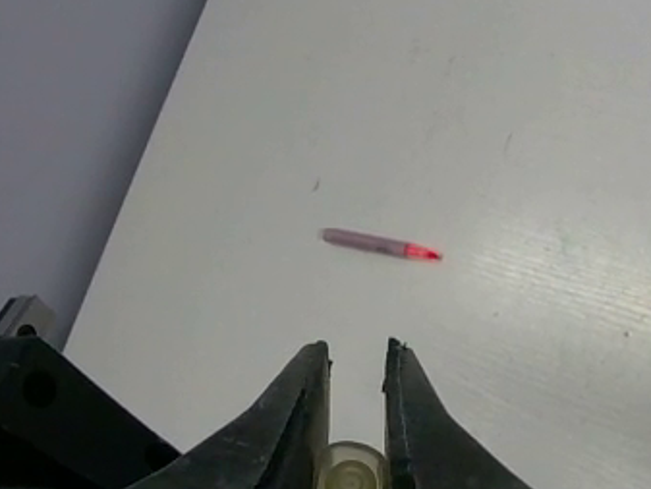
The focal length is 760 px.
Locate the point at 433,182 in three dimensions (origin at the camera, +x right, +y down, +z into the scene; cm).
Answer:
(8.1, -4.6, 56.6)

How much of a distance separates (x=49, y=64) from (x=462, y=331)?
1.440ft

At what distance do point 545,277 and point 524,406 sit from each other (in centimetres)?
8.7

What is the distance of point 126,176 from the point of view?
0.784 metres

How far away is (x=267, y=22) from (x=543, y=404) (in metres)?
0.432

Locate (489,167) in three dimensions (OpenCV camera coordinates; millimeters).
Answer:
(119, -56, 543)

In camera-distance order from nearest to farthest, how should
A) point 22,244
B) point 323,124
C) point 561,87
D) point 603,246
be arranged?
point 603,246, point 561,87, point 323,124, point 22,244

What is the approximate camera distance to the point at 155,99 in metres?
0.785

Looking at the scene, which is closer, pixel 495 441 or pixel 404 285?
pixel 495 441

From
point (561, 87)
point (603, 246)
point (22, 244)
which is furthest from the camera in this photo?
point (22, 244)

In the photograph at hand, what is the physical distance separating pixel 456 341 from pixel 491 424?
2.46 inches

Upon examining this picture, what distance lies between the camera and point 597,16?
524 mm

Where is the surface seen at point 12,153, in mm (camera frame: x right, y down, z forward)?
(-274, -80, 692)

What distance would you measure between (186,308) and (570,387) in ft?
1.147

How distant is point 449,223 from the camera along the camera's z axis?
0.550 m

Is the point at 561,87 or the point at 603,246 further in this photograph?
the point at 561,87

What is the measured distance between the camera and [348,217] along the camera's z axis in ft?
1.977

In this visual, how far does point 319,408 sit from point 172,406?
569mm

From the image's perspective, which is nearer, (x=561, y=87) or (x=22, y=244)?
(x=561, y=87)

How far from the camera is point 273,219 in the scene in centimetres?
64.7

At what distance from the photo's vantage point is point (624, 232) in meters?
0.475

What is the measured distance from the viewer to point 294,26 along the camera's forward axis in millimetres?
690

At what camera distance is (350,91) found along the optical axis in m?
0.633
